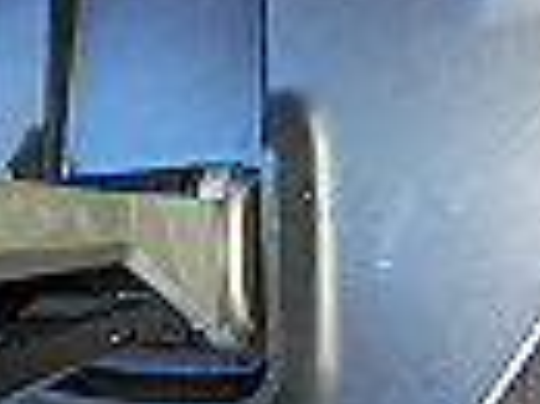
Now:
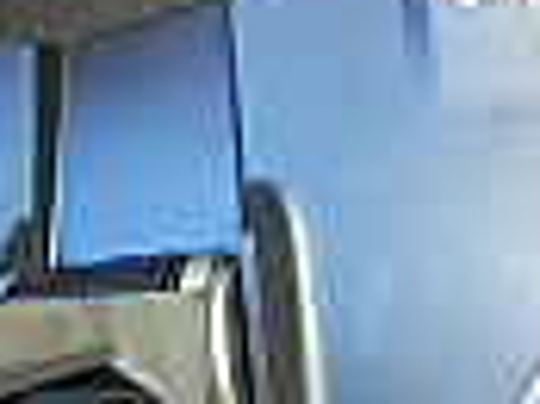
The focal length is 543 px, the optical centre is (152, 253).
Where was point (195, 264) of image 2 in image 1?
[214, 173]
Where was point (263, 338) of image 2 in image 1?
[278, 254]
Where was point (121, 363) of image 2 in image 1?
[135, 263]
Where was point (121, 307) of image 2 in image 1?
[136, 206]
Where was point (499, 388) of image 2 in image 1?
[512, 311]
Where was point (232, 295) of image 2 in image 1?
[250, 208]
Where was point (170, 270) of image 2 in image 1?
[188, 180]
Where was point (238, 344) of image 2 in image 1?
[252, 258]
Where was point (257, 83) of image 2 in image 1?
out of view
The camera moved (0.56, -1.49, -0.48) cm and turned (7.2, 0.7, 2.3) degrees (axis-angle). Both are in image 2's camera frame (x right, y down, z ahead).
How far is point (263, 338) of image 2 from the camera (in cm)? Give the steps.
Match in image 1: (278, 254)
Lens distortion: small
Without the rotation = (278, 254) rotated by (-7.2, -0.7, -2.3) degrees = (273, 318)
Disparity in y = 318 − 338 = -20 px
Pixels from centre = 318 − 253 = 65 px
Depth = (focal length × move down − pixels from centre × move ahead) ÷ disparity = (543 × (-1.49) − 65 × (-0.48)) ÷ (-20) = (-809.07 − (-31.2)) ÷ (-20) = -777.87 ÷ (-20) = 38.9 cm
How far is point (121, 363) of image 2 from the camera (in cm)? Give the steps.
Match in image 1: (135, 263)
Lens distortion: small
Without the rotation = (135, 263) rotated by (-7.2, -0.7, -2.3) degrees = (130, 333)
Disparity in y = 333 − 363 = -30 px
Pixels from centre = 333 − 253 = 80 px
Depth = (focal length × move down − pixels from centre × move ahead) ÷ disparity = (543 × (-1.49) − 80 × (-0.48)) ÷ (-30) = (-809.07 − (-38.4)) ÷ (-30) = -770.67 ÷ (-30) = 25.7 cm
